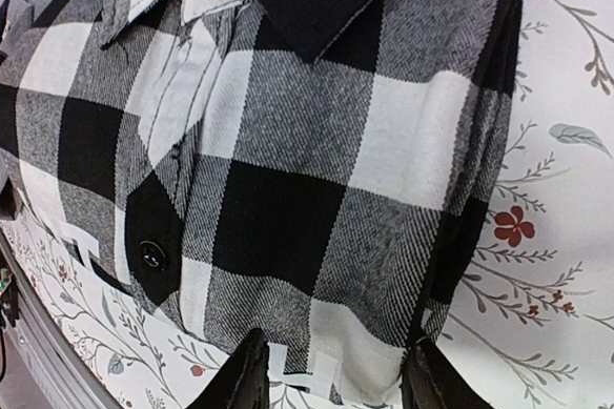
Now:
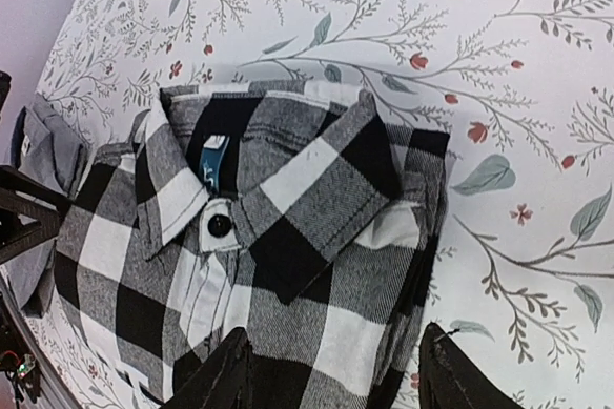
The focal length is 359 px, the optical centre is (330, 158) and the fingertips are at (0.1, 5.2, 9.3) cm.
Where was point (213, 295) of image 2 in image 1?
[193, 76]
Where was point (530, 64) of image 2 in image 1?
out of view
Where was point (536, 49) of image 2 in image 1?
out of view
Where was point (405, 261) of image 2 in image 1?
out of view
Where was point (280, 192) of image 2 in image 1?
out of view
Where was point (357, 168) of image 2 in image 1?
out of view
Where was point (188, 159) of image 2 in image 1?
out of view
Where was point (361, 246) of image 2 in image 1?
out of view
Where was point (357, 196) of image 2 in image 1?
out of view
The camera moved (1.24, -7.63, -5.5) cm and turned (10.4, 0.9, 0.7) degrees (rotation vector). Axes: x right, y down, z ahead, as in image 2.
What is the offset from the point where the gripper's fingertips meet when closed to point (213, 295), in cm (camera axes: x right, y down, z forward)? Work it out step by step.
Same point in image 1: (193, 76)
Lens distortion: too large to triangulate
Estimated depth ≈ 16.9 cm
Right of the camera ≈ -6.0 cm
Down from the camera ≈ 7.0 cm
From the fingertips = (right, down, depth) - fingertips = (-6.0, 7.0, 16.9) - (0.1, 5.2, 9.3) = (-6.1, 1.8, 7.6) cm
Between the fingers? no
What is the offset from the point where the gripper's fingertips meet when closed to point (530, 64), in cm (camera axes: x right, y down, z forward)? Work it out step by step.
Same point in image 1: out of view, so can't triangulate
Estimated depth ≈ 17.6 cm
Right of the camera ≈ 11.3 cm
Down from the camera ≈ -5.3 cm
From the fingertips = (right, down, depth) - fingertips = (11.3, -5.3, 17.6) - (0.1, 5.2, 9.3) = (11.2, -10.5, 8.3) cm
Between the fingers? no
